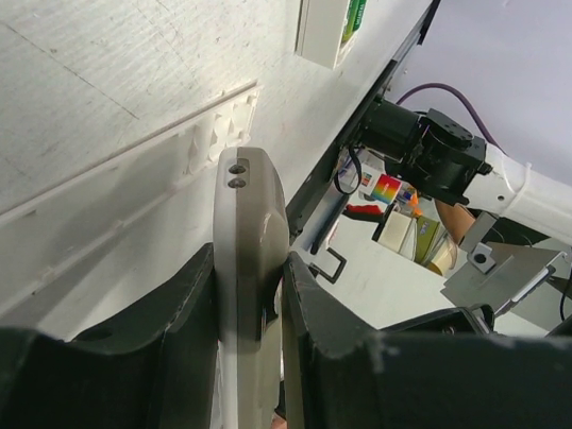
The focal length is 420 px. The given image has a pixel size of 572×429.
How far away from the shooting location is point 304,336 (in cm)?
7.3

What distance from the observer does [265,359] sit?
143 millimetres

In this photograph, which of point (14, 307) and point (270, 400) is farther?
point (270, 400)

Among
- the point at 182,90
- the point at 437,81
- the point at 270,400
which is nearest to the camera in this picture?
the point at 182,90

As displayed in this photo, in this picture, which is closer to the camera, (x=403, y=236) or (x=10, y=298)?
(x=10, y=298)

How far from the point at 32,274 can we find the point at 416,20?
614 mm

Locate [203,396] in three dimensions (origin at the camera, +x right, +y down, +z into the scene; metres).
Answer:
(-0.021, 0.047, 0.107)

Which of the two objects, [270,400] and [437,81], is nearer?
[270,400]

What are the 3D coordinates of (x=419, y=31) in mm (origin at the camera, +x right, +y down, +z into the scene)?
(223, -308, 703)

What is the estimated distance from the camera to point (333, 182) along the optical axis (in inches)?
23.45

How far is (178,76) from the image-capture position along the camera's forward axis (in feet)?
0.407

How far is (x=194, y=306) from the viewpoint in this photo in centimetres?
9.2

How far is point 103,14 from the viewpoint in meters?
0.087

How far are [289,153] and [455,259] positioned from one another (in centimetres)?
301.0

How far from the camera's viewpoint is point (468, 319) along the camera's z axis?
208 millimetres

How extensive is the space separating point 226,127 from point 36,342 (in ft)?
0.464

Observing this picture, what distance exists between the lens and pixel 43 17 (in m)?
0.074

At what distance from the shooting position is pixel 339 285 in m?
2.713

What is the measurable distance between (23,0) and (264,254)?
0.081 metres

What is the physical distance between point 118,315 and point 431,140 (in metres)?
0.459

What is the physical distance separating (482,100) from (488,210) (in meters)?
0.356

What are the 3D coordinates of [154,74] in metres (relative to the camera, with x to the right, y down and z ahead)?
(-0.036, -0.039, 0.113)

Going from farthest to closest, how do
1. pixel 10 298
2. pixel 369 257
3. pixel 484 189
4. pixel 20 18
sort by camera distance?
pixel 369 257, pixel 484 189, pixel 10 298, pixel 20 18
